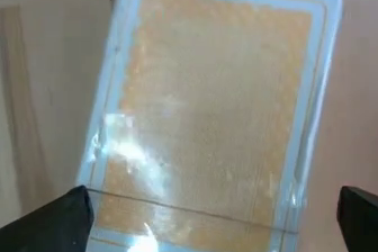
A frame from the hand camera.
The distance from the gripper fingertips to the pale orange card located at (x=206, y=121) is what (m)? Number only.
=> 0.026
